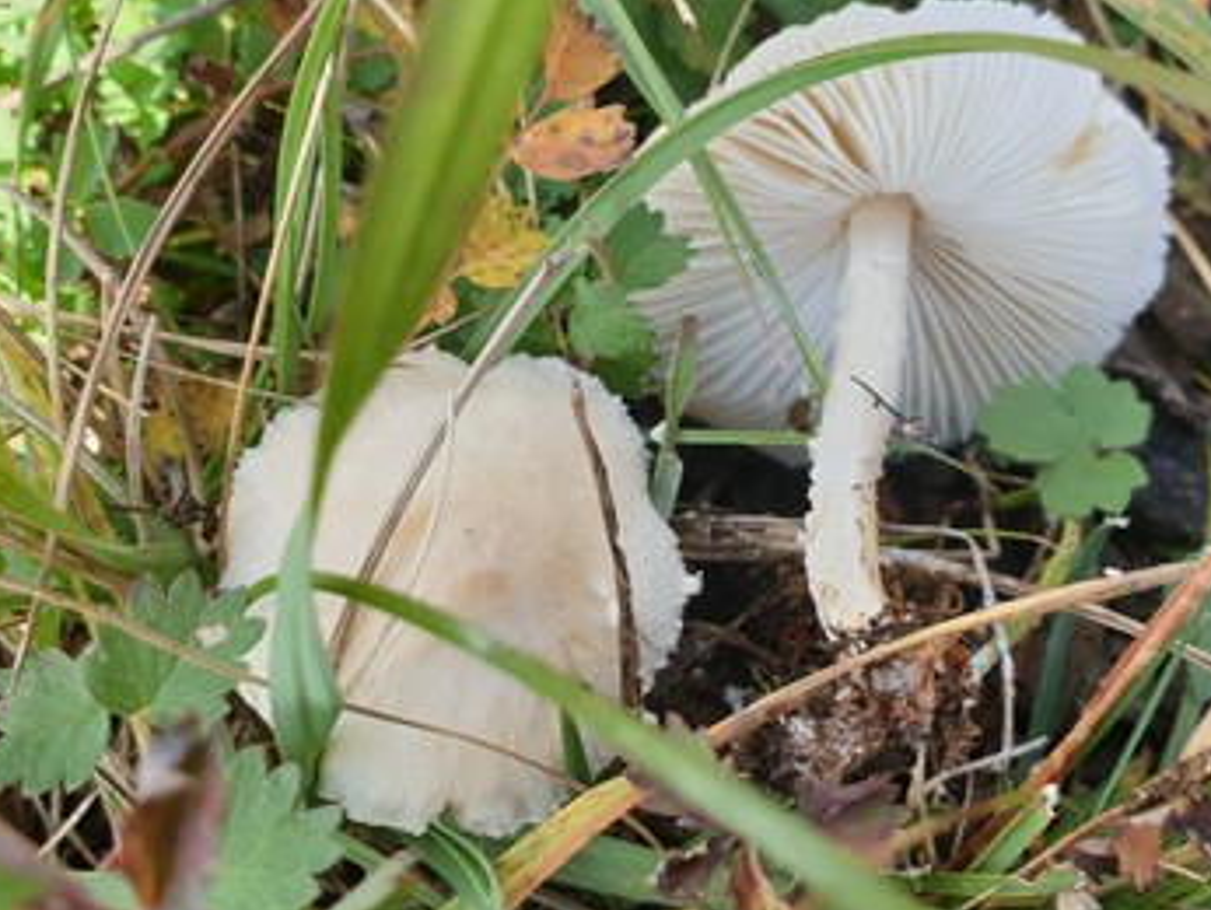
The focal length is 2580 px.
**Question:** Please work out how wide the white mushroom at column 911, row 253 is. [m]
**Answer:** Approximately 0.054 m.

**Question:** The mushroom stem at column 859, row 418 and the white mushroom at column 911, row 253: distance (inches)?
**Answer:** 1.8 in

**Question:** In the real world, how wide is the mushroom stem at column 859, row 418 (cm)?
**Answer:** Close to 0.8 cm.

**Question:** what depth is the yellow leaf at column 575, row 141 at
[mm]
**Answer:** About 263 mm.

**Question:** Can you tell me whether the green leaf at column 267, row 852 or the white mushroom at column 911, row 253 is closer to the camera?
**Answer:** The green leaf sits closer.

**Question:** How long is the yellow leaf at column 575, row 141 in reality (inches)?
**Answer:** Roughly 0.5 in at its longest.

